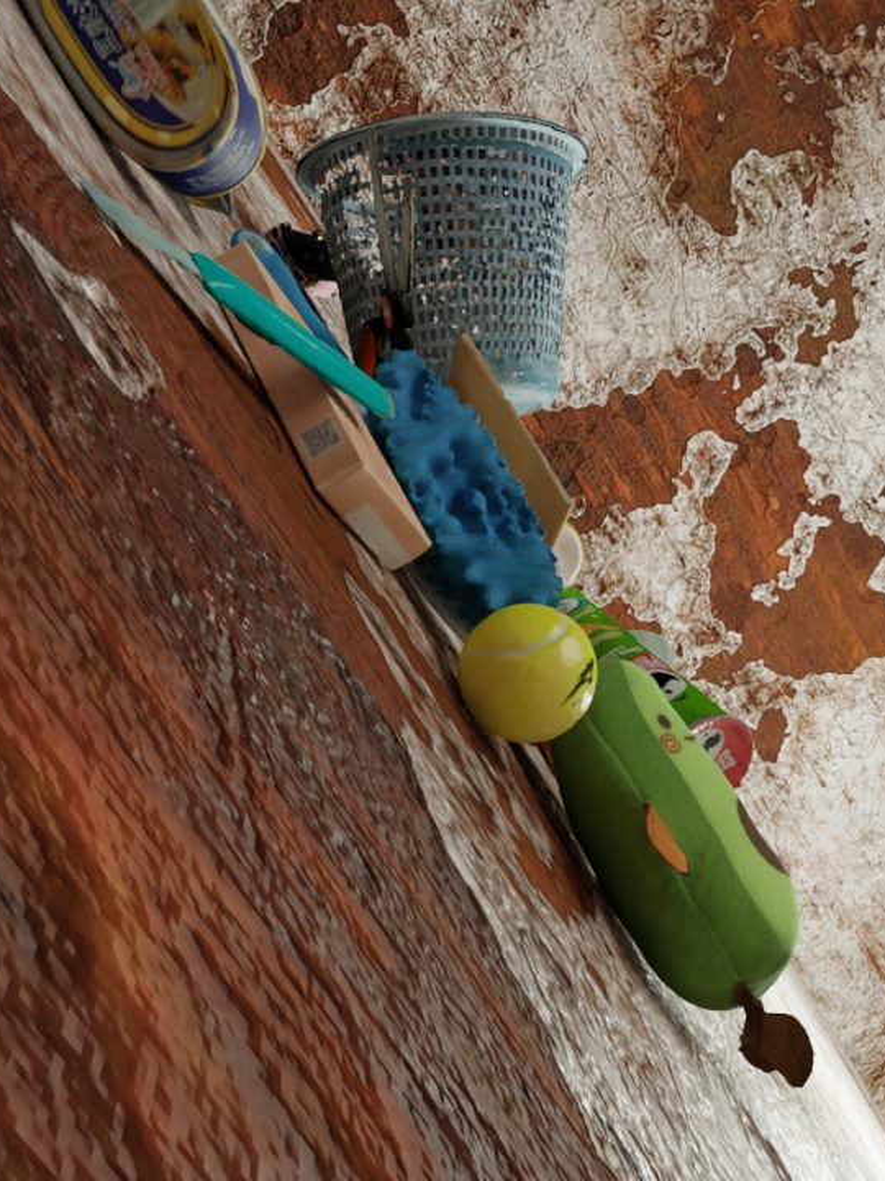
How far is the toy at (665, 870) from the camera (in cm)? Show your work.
Edges: (584, 716), (811, 1070)
Actual size parallel to the image plane ≈ 22.0 cm
Apparent size = √((811 − 584)² + (1070 − 716)²) = 421 px
Focal length ≈ 1500 px
Depth = focal length × actual size ÷ apparent size = 1500 × 22.0 ÷ 421 = 78.4 cm
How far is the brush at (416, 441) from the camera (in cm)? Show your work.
Edges: (247, 232), (464, 631)
Actual size parallel to the image plane ≈ 24.6 cm
Apparent size = √((464 − 247)² + (631 − 232)²) = 454 px
Depth = focal length × actual size ÷ apparent size = 1500 × 24.6 ÷ 454 = 81.3 cm
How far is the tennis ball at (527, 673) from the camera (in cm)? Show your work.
Edges: (527, 603), (527, 744)
Actual size parallel to the image plane ≈ 6.6 cm
Apparent size = 744 − 603 = 141 px
Depth = focal length × actual size ÷ apparent size = 1500 × 6.6 ÷ 141 = 70.2 cm
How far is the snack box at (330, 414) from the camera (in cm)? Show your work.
Edges: (223, 251), (402, 566)
Actual size parallel to the image plane ≈ 17.4 cm
Apparent size = √((402 − 223)² + (566 − 251)²) = 362 px
Depth = focal length × actual size ÷ apparent size = 1500 × 17.4 ÷ 362 = 72.1 cm
